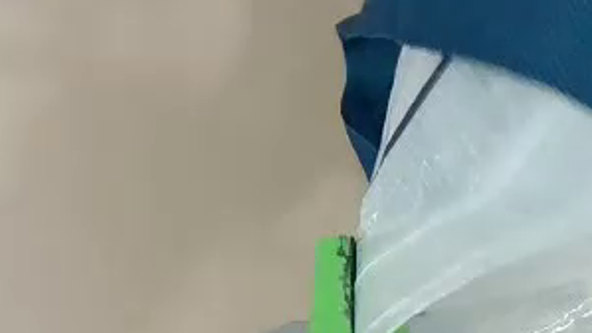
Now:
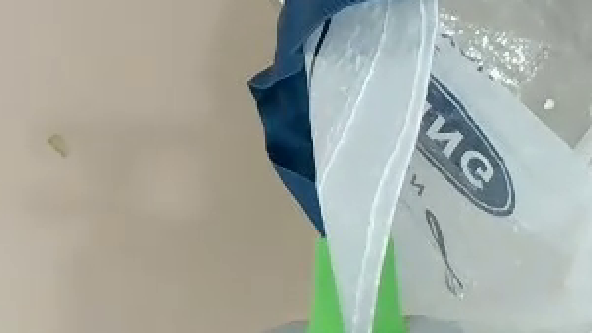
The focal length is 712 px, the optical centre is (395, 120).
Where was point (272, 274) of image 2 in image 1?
[282, 119]
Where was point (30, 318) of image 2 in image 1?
[20, 78]
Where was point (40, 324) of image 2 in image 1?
[28, 87]
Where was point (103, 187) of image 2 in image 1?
out of view
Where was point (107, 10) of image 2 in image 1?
out of view
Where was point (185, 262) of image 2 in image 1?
[201, 75]
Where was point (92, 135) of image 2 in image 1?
out of view
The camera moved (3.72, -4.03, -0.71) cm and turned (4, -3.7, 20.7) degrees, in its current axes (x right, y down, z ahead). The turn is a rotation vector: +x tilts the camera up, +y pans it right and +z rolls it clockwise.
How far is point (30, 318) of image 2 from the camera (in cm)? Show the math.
Match in image 1: (20, 78)
Lens distortion: too large to triangulate
Estimated depth ≈ 33.4 cm
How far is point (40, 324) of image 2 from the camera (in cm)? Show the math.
Match in image 1: (28, 87)
Lens distortion: too large to triangulate
Estimated depth ≈ 33.5 cm
